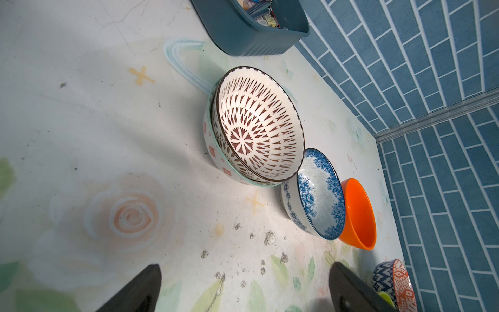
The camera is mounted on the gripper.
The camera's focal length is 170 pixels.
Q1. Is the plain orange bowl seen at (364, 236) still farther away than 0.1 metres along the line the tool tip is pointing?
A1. yes

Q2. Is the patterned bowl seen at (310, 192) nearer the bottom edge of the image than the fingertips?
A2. No.

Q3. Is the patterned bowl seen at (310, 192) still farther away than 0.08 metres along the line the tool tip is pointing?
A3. yes

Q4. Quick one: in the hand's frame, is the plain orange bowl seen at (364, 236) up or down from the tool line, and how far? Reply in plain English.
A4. In the gripper frame, the vertical correction needed to align with the plain orange bowl seen at (364, 236) is 0.150 metres down.

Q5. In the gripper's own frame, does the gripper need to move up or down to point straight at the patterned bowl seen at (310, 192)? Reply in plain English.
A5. In gripper coordinates, pointing straight at the patterned bowl seen at (310, 192) requires the gripper to move down.

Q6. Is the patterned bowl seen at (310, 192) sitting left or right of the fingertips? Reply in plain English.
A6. For alignment with the patterned bowl seen at (310, 192), the direction of travel is right.

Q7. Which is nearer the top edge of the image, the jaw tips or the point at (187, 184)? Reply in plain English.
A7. The point at (187, 184) is nearer the top of the image than the jaw tips.

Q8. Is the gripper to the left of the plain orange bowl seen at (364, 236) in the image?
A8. yes

